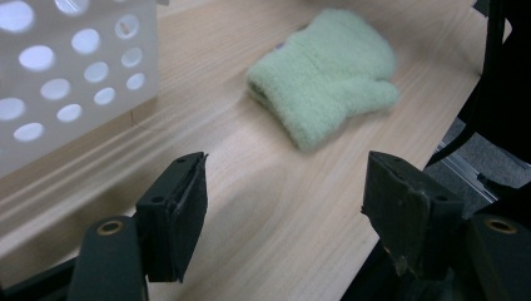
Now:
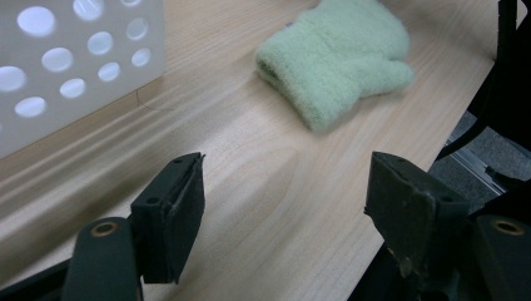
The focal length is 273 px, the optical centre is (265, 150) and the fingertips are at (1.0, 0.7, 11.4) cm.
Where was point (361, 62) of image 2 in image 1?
[348, 83]
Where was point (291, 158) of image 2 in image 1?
[279, 177]
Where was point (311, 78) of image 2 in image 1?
[299, 99]
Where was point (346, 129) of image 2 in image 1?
[333, 148]
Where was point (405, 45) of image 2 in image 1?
[390, 66]
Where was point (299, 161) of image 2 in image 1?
[287, 179]
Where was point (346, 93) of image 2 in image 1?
[333, 114]
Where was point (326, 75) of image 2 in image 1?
[314, 97]
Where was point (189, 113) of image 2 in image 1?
[182, 133]
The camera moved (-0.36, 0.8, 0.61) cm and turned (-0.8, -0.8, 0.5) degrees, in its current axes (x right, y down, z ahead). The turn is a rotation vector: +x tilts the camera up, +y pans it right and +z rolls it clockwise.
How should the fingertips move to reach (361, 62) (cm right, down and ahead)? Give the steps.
Match in image 1: (348, 83)
Lens distortion: small
Corrected for the turn = (348, 83) rotated by (0.8, 0.8, -0.5) degrees = (352, 78)
Parallax in y = 78 - 62 = 16 px
Pixels from centre = 78 - 150 = -72 px
Depth = (focal length * move down - pixels from centre * move ahead) / parallax = (273 * 0.8 - (-72) * 0.61) / 16 = (218.4 - (-43.92)) / 16 = 262.32 / 16 = 16.4 cm
Right of the camera = (x - centre x) * depth / focal length = (361 - 265) * 16.4 / 273 = 5.8 cm
Down from the camera = (y - centre y) * depth / focal length = (62 - 150) * 16.4 / 273 = -5.3 cm
Offset = (right, down, depth) - fingertips = (5.8, -5.3, 16.4) - (1.0, 0.7, 11.4) = (4.8, -6.0, 5.0) cm
Is that point where the fingertips would close? no
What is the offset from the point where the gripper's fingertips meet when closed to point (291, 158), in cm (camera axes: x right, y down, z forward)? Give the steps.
Match in image 1: (279, 177)
Lens distortion: small
Corrected for the turn = (279, 177) rotated by (0.8, 0.8, -0.5) degrees = (283, 173)
Parallax in y = 173 - 158 = 15 px
Pixels from centre = 173 - 150 = 23 px
Depth = (focal length * move down - pixels from centre * move ahead) / parallax = (273 * 0.8 - 23 * 0.61) / 15 = (218.4 - 14.03) / 15 = 204.37 / 15 = 13.6 cm
Right of the camera = (x - centre x) * depth / focal length = (291 - 265) * 13.6 / 273 = 1.3 cm
Down from the camera = (y - centre y) * depth / focal length = (158 - 150) * 13.6 / 273 = 0.4 cm
Offset = (right, down, depth) - fingertips = (1.3, 0.4, 13.6) - (1.0, 0.7, 11.4) = (0.3, -0.3, 2.2) cm
Is that point where the fingertips would close? no
